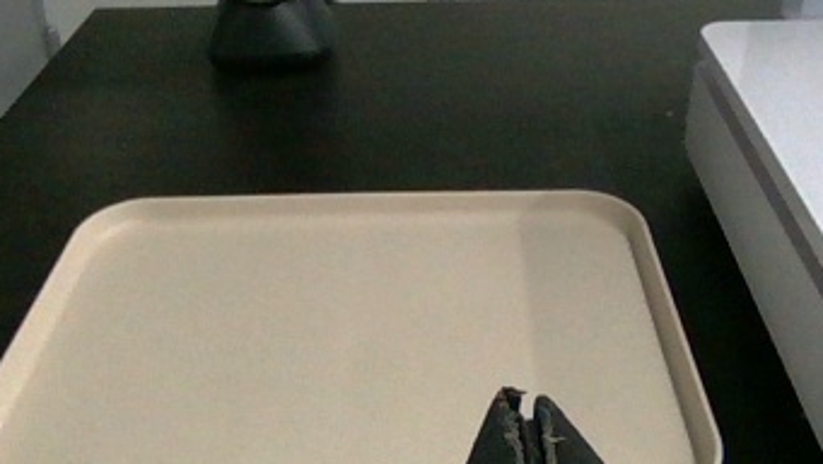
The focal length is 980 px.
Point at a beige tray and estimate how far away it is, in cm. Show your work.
Location: (225, 356)
Opposite edges: (2, 360), (690, 353)
Apparent size = √((690 − 2)² + (360 − 353)²) = 688 px
Physical size ≈ 30.7 cm
Distance from the camera = focal length × physical size ÷ apparent size = 980 × 30.7 ÷ 688 = 43.7 cm
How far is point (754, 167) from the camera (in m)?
0.441
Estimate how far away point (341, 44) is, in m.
0.754
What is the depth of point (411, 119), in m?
0.650
